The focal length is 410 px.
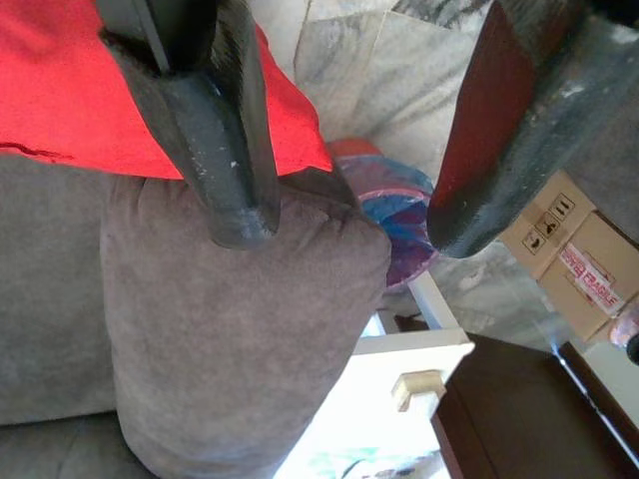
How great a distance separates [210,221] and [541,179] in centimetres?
6.5

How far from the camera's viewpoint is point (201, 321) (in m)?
0.36

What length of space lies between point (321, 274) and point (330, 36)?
558mm

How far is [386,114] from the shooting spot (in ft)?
2.68

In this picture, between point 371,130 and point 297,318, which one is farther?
point 371,130

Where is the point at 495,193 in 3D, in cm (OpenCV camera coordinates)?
(3.1, -0.8, 7.3)

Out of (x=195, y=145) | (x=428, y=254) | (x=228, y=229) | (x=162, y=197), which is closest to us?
(x=195, y=145)

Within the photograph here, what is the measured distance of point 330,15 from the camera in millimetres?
711

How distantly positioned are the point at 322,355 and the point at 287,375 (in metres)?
0.04

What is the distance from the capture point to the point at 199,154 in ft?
0.21

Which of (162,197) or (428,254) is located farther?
(428,254)

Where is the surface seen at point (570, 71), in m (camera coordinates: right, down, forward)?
(0.039, -0.026, 0.063)

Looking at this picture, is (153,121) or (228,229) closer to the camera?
(153,121)

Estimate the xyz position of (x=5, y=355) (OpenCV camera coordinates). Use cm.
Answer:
(-46.8, 17.4, 59.6)

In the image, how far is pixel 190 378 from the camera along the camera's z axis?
0.40 meters

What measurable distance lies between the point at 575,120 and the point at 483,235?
0.103ft

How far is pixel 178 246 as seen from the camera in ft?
1.08

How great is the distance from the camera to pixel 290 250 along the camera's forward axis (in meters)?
0.33

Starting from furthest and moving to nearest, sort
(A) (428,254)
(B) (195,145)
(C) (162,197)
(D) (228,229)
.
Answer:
(A) (428,254), (C) (162,197), (D) (228,229), (B) (195,145)

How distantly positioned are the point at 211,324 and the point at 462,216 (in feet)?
1.02

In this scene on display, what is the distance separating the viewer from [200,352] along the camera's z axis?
0.38 m

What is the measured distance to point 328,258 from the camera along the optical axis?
1.100 ft
